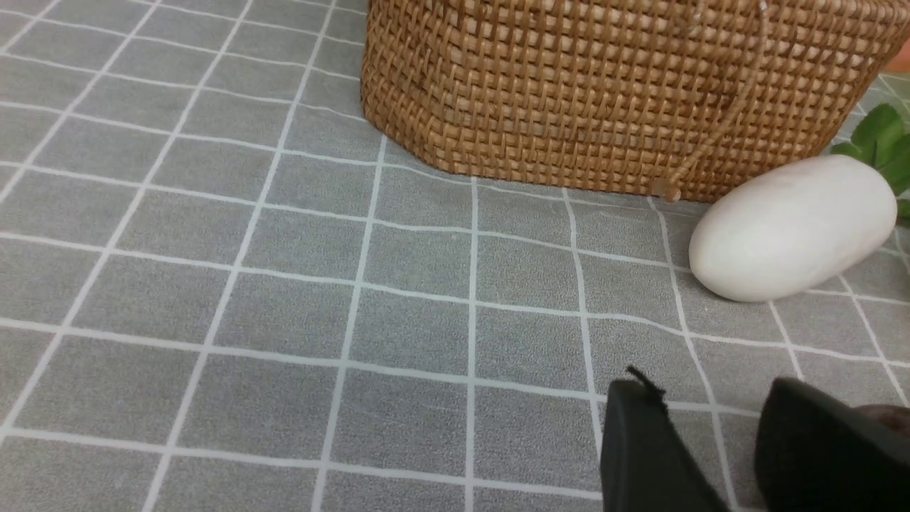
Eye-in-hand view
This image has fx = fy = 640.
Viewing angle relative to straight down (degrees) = 46
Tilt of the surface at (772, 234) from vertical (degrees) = 53
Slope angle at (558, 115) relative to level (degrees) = 88
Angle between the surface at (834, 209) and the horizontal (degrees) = 23
